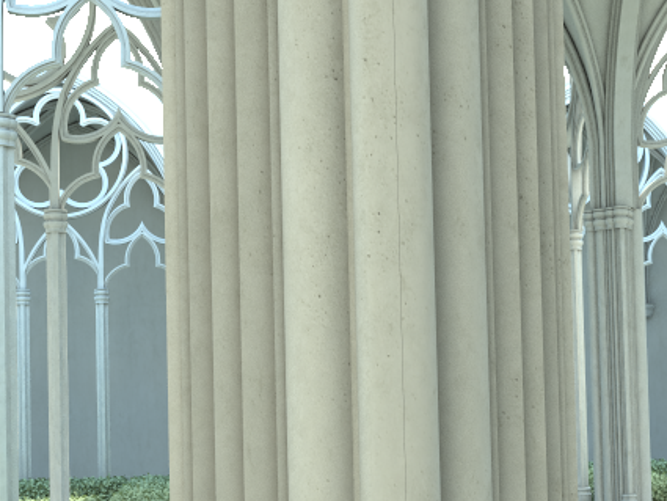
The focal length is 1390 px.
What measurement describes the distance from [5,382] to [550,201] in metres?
8.65

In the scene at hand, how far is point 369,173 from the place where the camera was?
213 cm

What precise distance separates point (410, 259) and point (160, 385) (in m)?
26.0

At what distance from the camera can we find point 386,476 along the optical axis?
2.07 metres

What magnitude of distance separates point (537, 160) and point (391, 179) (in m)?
0.40

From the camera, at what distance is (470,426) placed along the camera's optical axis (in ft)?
7.16

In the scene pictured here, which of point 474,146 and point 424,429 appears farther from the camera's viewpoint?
point 474,146

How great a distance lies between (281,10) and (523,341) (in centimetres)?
67

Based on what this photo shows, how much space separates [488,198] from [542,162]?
0.18 m

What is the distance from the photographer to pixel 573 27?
52.6ft

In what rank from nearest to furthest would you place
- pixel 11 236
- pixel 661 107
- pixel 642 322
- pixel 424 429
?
pixel 424 429 → pixel 11 236 → pixel 642 322 → pixel 661 107

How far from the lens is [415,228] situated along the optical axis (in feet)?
6.96

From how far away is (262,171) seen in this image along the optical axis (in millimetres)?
2299

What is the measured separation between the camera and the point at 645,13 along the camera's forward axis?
52.1ft

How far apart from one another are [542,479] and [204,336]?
614 mm

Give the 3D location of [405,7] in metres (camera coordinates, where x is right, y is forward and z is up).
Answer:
(0.11, 2.16, 0.37)

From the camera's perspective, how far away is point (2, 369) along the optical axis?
415 inches

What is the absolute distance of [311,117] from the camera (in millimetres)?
2219

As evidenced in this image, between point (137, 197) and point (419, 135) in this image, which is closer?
point (419, 135)

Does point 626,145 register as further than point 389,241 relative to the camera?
Yes

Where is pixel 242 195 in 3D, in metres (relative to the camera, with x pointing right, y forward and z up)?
(-0.15, 2.29, 0.09)

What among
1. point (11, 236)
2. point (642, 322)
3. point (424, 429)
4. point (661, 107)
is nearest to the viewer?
point (424, 429)

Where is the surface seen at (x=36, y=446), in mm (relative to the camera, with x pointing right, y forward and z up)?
(-5763, 27357, -3833)
